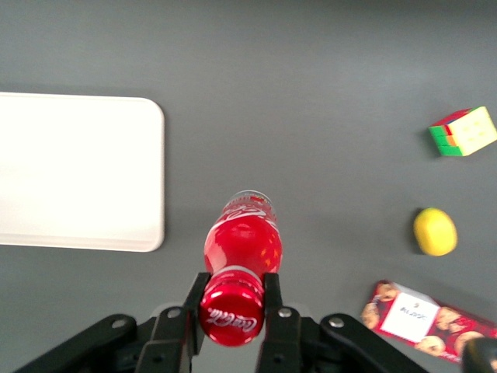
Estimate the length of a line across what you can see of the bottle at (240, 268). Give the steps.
True size: about 4.4 cm
Endpoints: (206, 267), (277, 270)
Size in pixels = sqrt((277 - 206)^2 + (270 - 267)^2) = 71 px
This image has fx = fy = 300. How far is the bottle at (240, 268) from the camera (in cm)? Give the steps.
Depth = focal length * true size / size in pixels = 300 * 4.4 / 71 = 18.6 cm
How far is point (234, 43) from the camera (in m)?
0.496
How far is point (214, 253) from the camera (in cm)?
18.2
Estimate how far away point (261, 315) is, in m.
0.128
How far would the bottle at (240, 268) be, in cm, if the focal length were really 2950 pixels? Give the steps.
Depth = focal length * true size / size in pixels = 2950 * 4.4 / 71 = 182.8 cm
